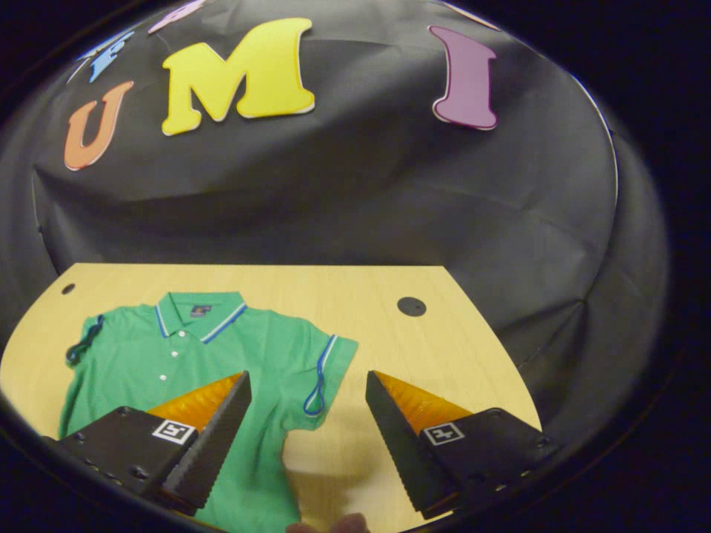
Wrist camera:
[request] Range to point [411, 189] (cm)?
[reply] 45.1
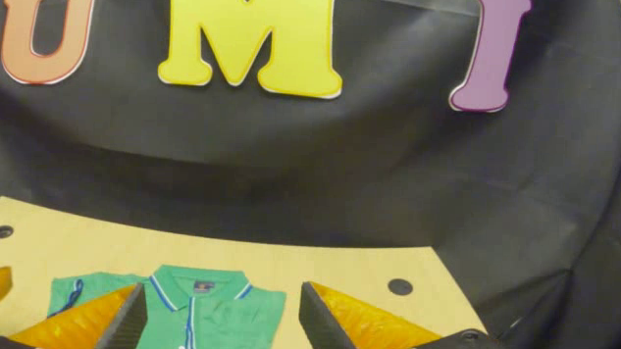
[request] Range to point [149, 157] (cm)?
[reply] 58.6
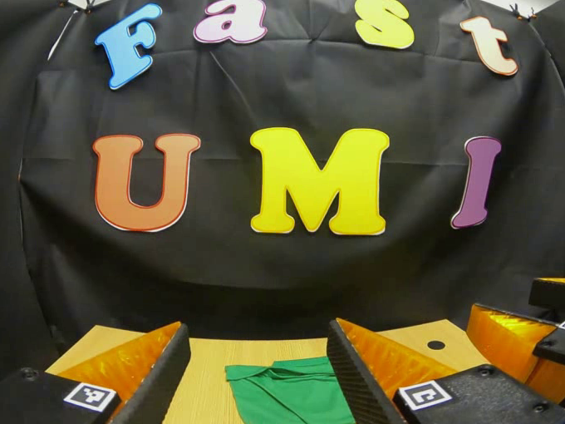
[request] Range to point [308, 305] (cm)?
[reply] 65.3
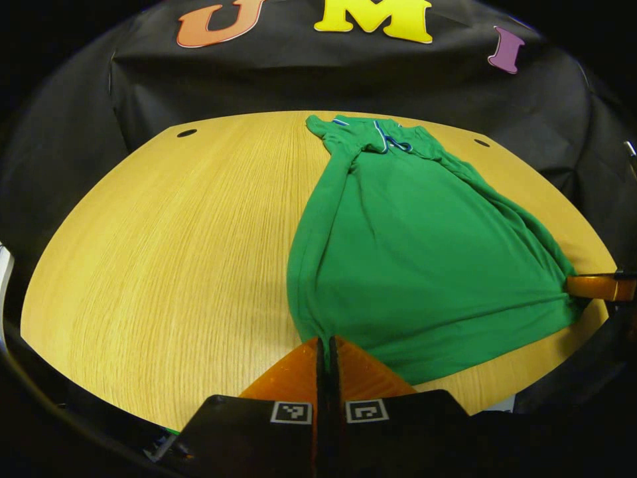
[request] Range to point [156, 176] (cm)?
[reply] 26.0
